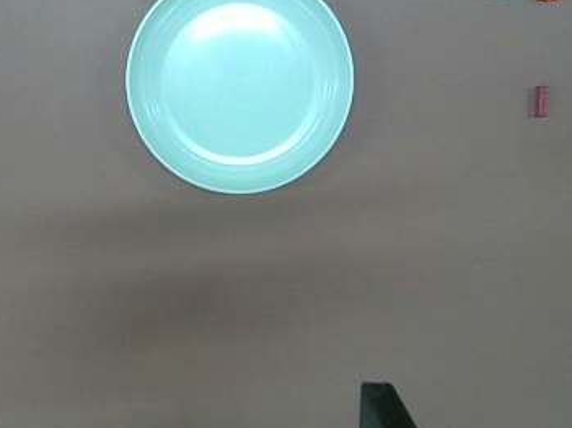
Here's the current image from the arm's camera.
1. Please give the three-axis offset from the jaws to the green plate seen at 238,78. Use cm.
3.0 centimeters right, then 9.8 centimeters up, then 41.2 centimeters forward
